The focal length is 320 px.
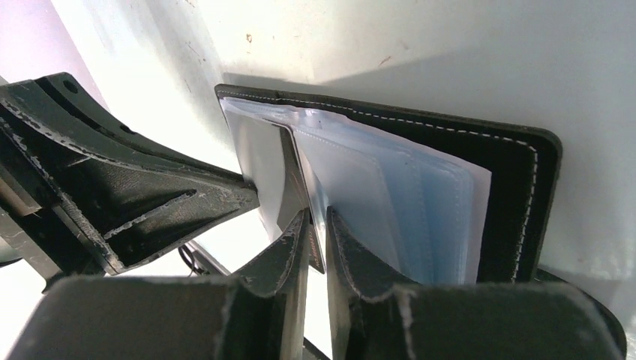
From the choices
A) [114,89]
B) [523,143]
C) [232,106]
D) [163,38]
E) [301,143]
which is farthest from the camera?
[114,89]

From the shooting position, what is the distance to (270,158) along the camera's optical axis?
158mm

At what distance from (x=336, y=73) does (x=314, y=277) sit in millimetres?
141

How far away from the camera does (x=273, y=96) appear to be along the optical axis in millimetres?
143

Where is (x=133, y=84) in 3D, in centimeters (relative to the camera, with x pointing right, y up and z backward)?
(-20.6, 10.6, -35.3)

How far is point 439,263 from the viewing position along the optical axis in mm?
103

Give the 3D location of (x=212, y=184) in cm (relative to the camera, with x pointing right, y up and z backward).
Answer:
(-5.8, -0.2, -17.4)

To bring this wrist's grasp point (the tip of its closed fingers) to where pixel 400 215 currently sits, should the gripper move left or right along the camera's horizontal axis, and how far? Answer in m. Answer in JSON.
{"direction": "right", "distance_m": 0.028}

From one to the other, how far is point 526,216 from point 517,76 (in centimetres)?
3.3

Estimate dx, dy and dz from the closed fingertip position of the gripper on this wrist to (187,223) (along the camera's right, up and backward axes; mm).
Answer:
(-74, -7, -33)

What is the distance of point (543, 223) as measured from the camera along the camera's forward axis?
0.246 feet

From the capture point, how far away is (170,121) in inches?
12.02

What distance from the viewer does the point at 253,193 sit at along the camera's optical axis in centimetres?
18.4

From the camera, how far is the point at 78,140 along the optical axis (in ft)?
0.474

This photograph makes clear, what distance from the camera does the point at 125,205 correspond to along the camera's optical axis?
0.169 meters

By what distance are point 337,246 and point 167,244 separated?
0.121m

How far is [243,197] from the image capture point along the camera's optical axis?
0.183 metres

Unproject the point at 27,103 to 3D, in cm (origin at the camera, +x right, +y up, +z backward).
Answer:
(-12.5, 3.2, -13.6)

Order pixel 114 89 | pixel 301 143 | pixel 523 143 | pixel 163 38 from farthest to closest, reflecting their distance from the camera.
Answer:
pixel 114 89
pixel 163 38
pixel 301 143
pixel 523 143

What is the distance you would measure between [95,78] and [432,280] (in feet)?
2.166

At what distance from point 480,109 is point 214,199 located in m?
0.144

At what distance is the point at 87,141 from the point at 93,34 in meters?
0.346

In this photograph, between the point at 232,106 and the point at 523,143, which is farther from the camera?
the point at 232,106

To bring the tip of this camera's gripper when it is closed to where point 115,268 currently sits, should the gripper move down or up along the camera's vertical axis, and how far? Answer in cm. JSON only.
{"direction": "down", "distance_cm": 3.1}

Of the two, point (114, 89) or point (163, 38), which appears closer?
point (163, 38)

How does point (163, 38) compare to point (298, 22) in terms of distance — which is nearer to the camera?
point (298, 22)

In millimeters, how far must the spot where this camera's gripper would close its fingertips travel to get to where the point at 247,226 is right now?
138
